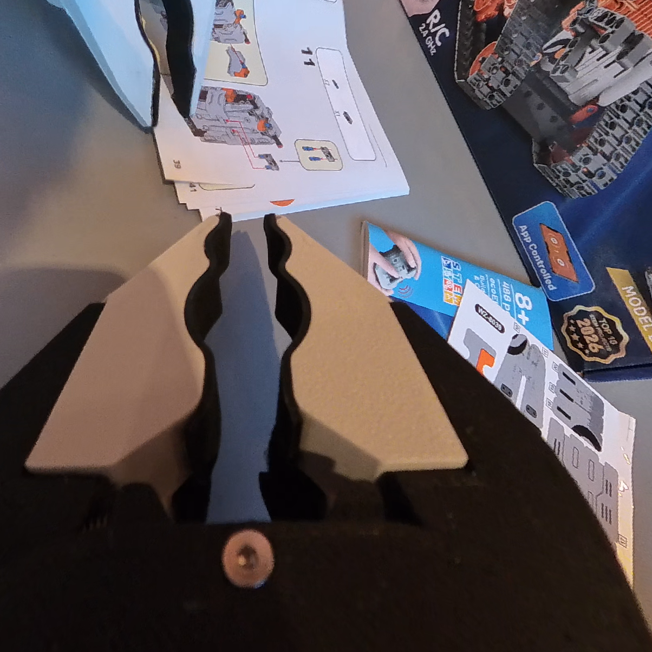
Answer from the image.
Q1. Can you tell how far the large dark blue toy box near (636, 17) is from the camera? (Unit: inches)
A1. 7.9 inches

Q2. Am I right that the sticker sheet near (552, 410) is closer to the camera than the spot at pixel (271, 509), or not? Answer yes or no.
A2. No

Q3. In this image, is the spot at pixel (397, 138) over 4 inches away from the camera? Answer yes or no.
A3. Yes

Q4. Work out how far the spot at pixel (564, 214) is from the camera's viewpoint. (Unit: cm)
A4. 25.0 centimeters

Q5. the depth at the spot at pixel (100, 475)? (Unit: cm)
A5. 6.3 centimeters

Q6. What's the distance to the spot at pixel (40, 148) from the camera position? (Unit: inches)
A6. 5.3 inches

